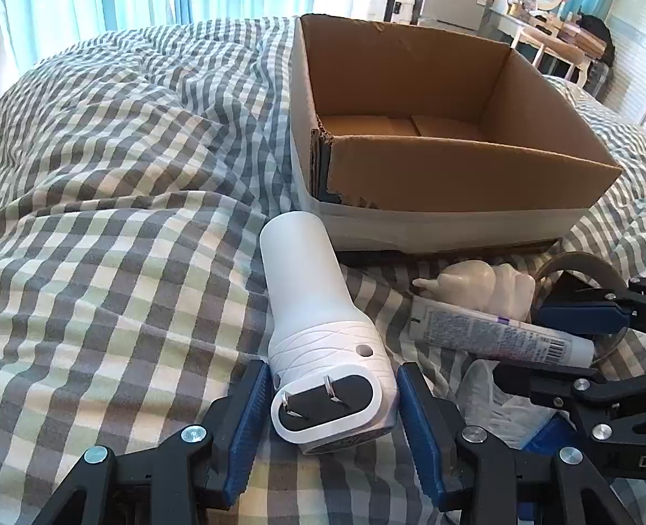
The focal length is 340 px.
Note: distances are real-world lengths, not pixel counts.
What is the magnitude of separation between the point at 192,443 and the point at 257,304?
0.07 metres

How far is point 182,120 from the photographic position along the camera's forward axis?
0.777 ft

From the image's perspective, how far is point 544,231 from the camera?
0.702 ft

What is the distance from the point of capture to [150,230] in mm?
135

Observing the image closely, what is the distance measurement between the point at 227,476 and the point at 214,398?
38 mm

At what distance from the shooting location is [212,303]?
12.4 centimetres

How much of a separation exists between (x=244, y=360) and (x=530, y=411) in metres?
0.14

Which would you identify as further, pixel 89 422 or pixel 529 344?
pixel 529 344

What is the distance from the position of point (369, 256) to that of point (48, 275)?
0.17 m

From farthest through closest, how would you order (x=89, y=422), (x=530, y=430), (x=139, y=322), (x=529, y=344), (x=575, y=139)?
(x=575, y=139)
(x=529, y=344)
(x=530, y=430)
(x=139, y=322)
(x=89, y=422)

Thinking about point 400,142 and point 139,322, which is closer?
point 139,322

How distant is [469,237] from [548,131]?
14.7cm

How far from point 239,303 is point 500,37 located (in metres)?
2.49

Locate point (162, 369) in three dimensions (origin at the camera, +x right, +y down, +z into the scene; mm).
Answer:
(-52, 33, 96)

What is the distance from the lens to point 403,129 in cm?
31.4

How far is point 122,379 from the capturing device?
8.7cm

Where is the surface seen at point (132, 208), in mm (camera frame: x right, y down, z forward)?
(-96, -29, 150)

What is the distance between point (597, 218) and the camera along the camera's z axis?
24.3 centimetres

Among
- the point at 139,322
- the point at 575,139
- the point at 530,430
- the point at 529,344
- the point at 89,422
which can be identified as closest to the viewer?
the point at 89,422

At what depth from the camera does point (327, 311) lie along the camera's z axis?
0.381ft

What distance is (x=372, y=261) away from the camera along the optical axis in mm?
207

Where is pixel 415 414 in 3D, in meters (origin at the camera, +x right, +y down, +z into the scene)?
(0.026, 0.043, 0.087)

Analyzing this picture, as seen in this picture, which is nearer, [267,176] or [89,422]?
[89,422]
